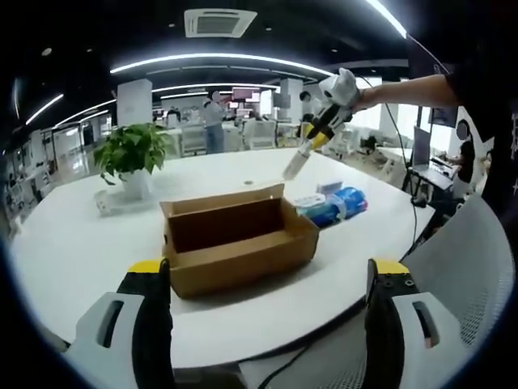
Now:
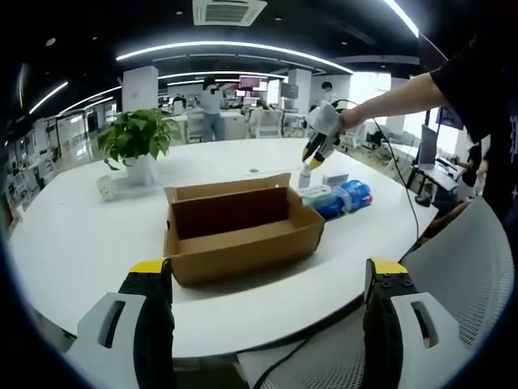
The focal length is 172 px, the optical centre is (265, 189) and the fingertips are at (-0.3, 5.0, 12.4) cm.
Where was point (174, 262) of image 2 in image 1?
[172, 275]
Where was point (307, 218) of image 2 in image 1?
[302, 227]
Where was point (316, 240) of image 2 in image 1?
[312, 248]
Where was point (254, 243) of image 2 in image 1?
[251, 254]
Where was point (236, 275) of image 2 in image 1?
[234, 286]
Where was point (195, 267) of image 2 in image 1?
[193, 279]
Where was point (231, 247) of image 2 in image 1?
[228, 259]
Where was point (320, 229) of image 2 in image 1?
[315, 238]
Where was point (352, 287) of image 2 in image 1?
[351, 294]
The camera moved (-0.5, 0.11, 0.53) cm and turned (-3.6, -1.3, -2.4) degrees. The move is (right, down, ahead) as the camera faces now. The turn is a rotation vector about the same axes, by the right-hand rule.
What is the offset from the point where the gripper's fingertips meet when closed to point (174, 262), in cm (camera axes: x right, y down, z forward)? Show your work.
Same point in image 1: (172, 275)
Lens distortion: too large to triangulate
Depth by eye ≈ 22.2 cm
Right of the camera ≈ -14.2 cm
Down from the camera ≈ 11.3 cm
Offset = (right, down, depth) - fingertips = (-14.2, 11.3, 22.2) - (-0.3, 5.0, 12.4) = (-13.9, 6.3, 9.8) cm
Between the fingers? no
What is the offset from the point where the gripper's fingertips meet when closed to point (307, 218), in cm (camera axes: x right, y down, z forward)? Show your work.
Same point in image 1: (302, 227)
Lens distortion: small
With the camera's turn undone = (302, 227) rotated by (3.6, 1.3, 2.4) degrees = (304, 218)
Parallax in x = 304 - 307 = -3 px, too small to triangulate
Depth by eye ≈ 37.1 cm
Right of the camera = (x - centre x) * depth / focal length = (307 - 265) * 37.1 / 172 = 9.1 cm
Down from the camera = (y - centre y) * depth / focal length = (218 - 189) * 37.1 / 172 = 6.3 cm
Offset = (right, down, depth) - fingertips = (9.1, 6.3, 37.1) - (-0.3, 5.0, 12.4) = (9.4, 1.3, 24.7) cm
Between the fingers? no
